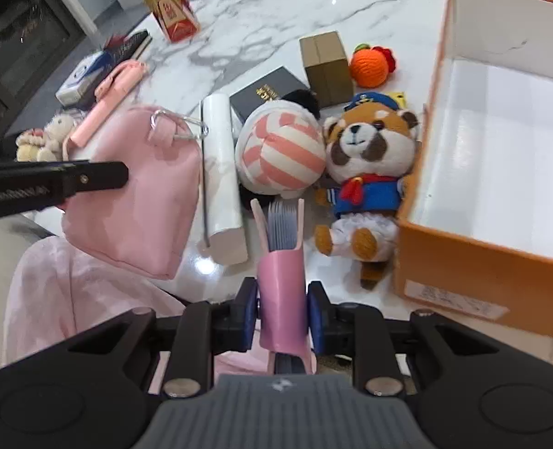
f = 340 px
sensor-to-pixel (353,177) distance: 22.6 cm
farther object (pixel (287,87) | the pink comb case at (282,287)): pixel (287,87)
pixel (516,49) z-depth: 26.5 cm
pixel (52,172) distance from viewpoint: 17.7 cm
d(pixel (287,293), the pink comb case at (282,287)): 0.3 cm
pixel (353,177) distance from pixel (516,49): 26.0 cm
